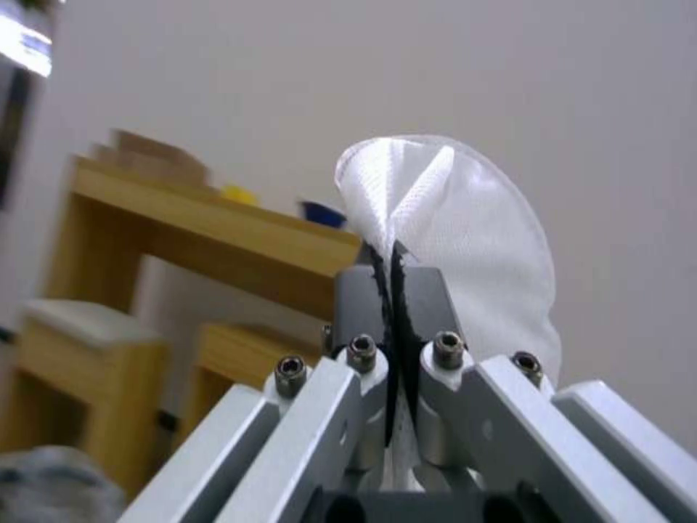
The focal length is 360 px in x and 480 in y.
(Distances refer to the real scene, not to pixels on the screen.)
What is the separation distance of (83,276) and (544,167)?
1775 mm

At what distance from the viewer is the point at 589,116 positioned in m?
1.288

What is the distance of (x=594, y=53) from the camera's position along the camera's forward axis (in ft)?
4.255

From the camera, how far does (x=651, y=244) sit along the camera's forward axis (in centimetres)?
120.9

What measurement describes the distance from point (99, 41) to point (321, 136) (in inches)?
51.96

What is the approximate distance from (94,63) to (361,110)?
1.460 metres

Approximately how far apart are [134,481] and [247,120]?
113.9 centimetres

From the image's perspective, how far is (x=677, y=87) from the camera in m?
1.226

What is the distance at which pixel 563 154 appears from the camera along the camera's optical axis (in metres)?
1.300

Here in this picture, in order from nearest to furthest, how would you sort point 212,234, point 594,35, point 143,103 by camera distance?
point 212,234 < point 594,35 < point 143,103

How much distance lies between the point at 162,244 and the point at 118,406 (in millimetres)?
654

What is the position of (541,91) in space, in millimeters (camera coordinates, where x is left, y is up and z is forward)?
(-726, 482, 1333)

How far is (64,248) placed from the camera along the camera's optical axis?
1.265 metres

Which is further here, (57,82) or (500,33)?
(57,82)

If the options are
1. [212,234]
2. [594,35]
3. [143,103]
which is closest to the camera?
[212,234]

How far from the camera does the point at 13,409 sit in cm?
106.3

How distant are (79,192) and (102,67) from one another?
0.900 meters

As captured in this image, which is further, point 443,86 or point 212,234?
point 443,86

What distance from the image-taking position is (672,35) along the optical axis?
4.072 ft

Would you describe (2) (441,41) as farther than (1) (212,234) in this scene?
Yes

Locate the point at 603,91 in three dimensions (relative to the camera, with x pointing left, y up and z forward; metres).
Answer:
(-0.927, 0.463, 1.281)

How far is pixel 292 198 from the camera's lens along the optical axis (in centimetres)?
151.9

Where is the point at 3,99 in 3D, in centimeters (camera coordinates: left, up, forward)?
(227.3, 79.8, 231.7)
